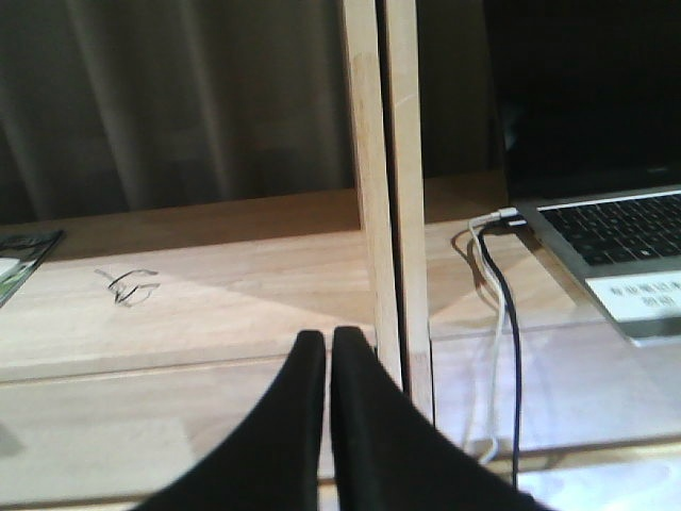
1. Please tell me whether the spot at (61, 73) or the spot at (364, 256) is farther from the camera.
The spot at (61, 73)
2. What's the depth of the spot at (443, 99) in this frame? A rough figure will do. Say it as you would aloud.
Sixty-nine centimetres
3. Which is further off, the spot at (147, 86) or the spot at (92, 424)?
The spot at (147, 86)
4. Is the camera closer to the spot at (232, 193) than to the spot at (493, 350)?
No
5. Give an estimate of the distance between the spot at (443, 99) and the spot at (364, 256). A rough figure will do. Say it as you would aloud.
Twenty-nine centimetres
